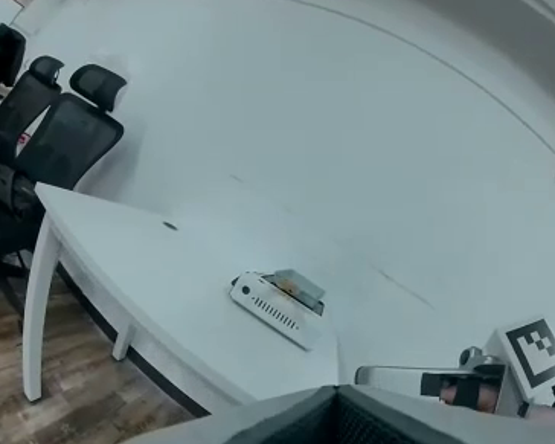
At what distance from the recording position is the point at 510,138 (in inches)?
30.27

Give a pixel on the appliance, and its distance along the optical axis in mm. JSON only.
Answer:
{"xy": [275, 301], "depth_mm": 570}

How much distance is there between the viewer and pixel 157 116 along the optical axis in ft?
4.195

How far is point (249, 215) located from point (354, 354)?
28.93 inches

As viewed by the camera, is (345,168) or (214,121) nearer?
(345,168)

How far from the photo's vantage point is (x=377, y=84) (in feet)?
3.191

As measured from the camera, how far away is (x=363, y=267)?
844 mm

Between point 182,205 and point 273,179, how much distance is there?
45.9cm

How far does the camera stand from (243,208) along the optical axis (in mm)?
1030

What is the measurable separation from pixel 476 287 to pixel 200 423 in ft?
3.517

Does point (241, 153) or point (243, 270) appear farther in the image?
point (241, 153)

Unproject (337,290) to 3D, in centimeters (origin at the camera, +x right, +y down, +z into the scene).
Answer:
(23.3, 26.8, 85.4)

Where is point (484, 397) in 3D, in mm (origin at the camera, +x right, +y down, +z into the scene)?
(143, 120, 89)

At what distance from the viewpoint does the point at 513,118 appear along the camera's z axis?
780 millimetres

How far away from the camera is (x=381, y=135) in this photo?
92.3 centimetres

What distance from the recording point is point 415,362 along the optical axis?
707 mm

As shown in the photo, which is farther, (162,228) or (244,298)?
(162,228)

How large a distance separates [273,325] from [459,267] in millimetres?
779
